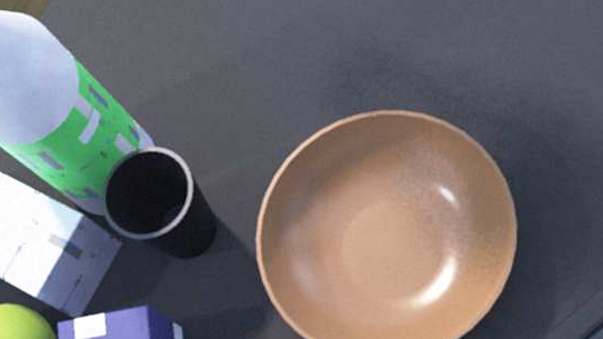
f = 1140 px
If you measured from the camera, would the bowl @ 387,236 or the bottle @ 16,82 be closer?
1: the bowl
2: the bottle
2
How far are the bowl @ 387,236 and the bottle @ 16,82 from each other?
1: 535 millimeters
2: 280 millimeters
2
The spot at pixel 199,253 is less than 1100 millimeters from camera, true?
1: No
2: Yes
2
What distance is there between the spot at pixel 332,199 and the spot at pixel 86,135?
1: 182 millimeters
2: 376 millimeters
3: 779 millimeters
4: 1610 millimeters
1
